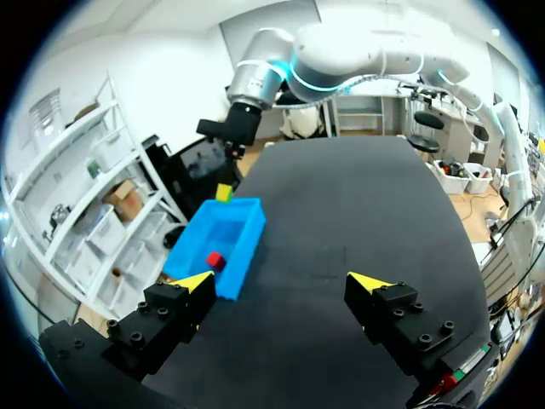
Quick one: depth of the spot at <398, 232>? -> 33.0 cm
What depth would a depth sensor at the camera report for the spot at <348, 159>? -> 59.6 cm
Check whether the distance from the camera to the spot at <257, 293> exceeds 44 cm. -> no
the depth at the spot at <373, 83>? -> 209.3 cm
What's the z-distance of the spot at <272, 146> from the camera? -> 85.2 cm
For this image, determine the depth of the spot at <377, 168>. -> 52.1 cm
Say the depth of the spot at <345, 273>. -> 29.9 cm
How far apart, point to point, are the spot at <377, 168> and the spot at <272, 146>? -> 51.9 cm
